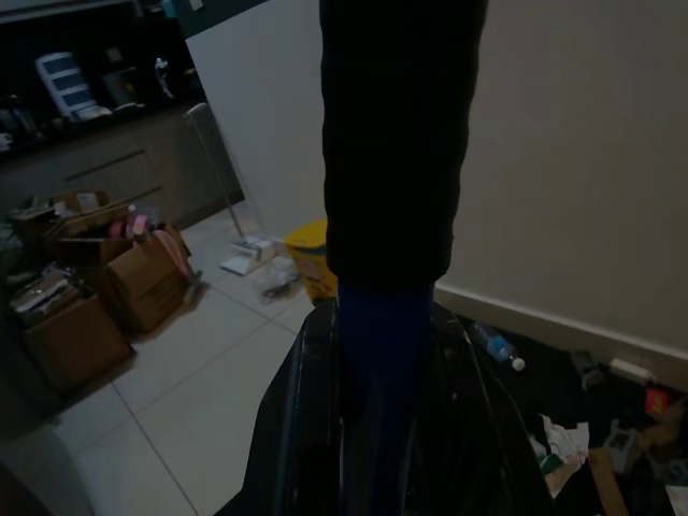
Can you measure the yellow container at (306, 252) to pixel (191, 493) in mm? Answer in JSON. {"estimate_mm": 669}
I'm trying to figure out if pixel (191, 493) or the yellow container at (306, 252) is closer to the camera. Which? Answer in JSON. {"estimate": "pixel (191, 493)"}
Compute the depth of pixel (42, 493) in camera coordinates. Give it in mm. Answer in JSON. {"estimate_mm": 818}
Less than 100 mm between the lens and pixel (371, 387)? Answer in JSON. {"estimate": true}
Give me the range from the camera to pixel (399, 364). Give it in mm. Answer in JSON. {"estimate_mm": 74}
What's the distance from my viewpoint to pixel (607, 489) in mm? Answer in JSON. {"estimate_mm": 689}
How far back from the lens is pixel (261, 431) in mm? Answer in JSON. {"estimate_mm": 66}
In the actual world, pixel (613, 441) is how far from pixel (261, 431) in mm? Answer in JSON. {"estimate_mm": 872}
